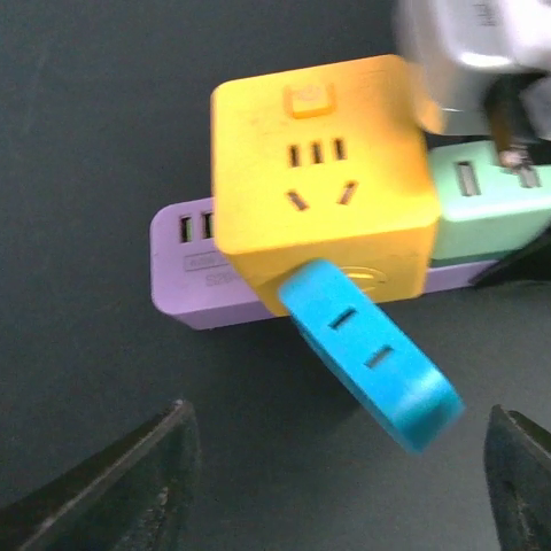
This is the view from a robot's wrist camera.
If the robot must leave behind whichever item appears nearer the top of the photo, which of the yellow plastic multi-face socket cube at pixel column 321, row 172 or the purple power strip does it take?
the purple power strip
Is the x-value of the yellow plastic multi-face socket cube at pixel column 321, row 172 larger than that of the purple power strip in the image?
yes
An arrow drawn on the photo from the yellow plastic multi-face socket cube at pixel column 321, row 172 to the purple power strip points which way horizontally, right or left?
left
